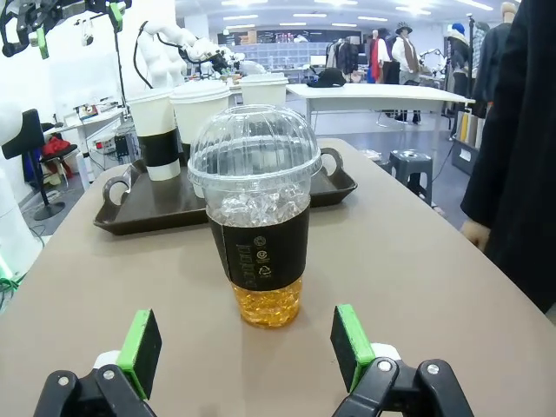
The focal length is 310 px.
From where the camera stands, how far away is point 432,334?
0.237m

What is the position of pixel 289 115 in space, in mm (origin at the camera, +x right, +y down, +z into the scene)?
(7, -65, 194)

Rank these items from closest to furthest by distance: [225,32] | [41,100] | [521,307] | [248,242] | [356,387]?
[356,387] → [248,242] → [521,307] → [41,100] → [225,32]

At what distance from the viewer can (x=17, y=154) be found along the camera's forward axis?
6.628ft

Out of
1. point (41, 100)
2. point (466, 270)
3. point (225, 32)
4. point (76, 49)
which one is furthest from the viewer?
point (225, 32)

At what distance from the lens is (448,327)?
9.50 inches

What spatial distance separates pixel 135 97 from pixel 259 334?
451mm

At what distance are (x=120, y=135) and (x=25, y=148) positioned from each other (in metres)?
1.034

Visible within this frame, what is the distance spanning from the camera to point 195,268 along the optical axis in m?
0.342

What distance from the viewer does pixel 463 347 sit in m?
0.218

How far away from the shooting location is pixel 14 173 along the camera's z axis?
2568mm

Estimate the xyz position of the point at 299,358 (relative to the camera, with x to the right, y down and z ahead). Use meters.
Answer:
(0.016, 0.112, 0.232)

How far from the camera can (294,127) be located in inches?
7.34

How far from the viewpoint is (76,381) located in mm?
74

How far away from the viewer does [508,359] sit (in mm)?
196

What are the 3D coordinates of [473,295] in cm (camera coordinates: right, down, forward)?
(19.8, 8.0, 26.9)

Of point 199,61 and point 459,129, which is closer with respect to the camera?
point 199,61

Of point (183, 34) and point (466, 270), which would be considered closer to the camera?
point (466, 270)

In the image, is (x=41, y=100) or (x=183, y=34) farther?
(x=41, y=100)

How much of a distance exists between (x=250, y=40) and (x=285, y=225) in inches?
235.85

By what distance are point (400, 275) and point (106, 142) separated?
2758mm

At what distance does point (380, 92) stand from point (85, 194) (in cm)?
172.2

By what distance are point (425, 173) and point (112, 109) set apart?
2.361 metres
